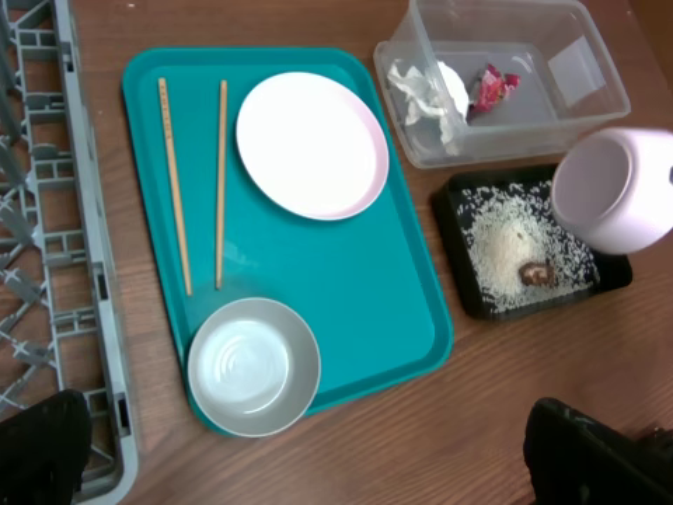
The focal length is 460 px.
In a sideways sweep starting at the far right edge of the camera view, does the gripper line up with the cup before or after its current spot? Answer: before
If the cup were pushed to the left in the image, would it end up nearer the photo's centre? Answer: yes
